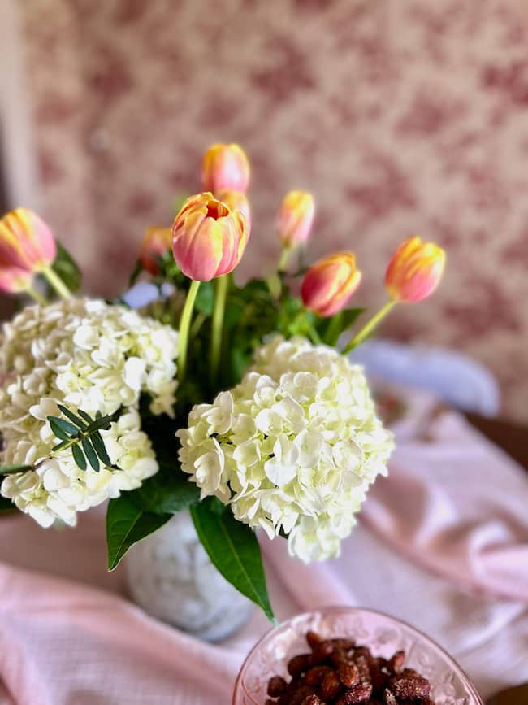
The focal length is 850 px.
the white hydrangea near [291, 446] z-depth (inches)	22
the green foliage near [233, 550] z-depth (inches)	25
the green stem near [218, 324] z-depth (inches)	27
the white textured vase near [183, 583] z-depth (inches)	29
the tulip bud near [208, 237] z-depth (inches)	22
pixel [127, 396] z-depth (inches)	24
